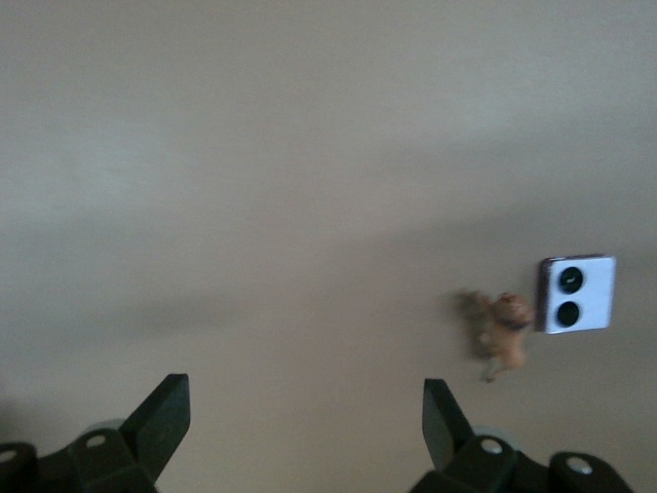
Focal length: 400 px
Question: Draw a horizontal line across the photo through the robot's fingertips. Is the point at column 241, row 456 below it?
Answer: Yes

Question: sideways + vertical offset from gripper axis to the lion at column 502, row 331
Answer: Right: 18.3 cm / down: 4.0 cm

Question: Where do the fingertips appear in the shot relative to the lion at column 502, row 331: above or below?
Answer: Below

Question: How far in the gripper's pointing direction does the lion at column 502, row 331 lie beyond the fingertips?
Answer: ~23.6 cm

